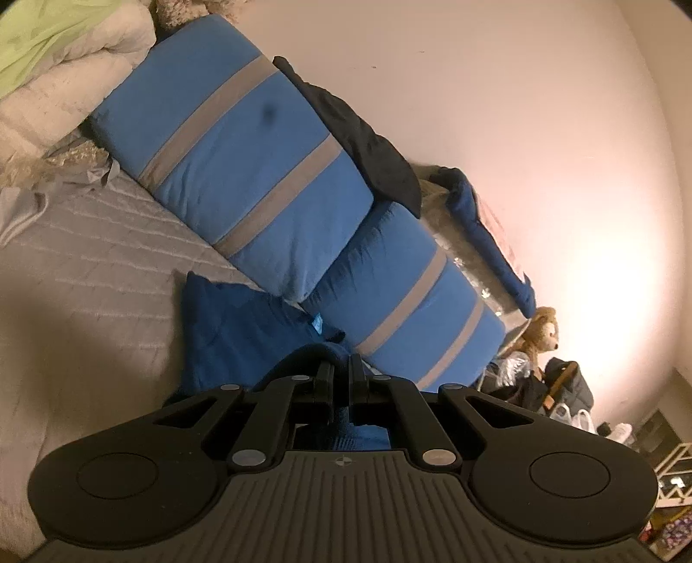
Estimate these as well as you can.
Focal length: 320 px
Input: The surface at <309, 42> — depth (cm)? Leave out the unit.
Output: 70.0
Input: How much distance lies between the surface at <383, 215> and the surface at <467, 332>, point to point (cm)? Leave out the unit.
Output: 39.5
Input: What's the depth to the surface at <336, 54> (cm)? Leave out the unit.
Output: 72.7
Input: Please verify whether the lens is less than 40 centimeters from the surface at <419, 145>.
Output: no
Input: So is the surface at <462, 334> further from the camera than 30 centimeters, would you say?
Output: yes
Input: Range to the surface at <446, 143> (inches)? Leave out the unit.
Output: 34.9
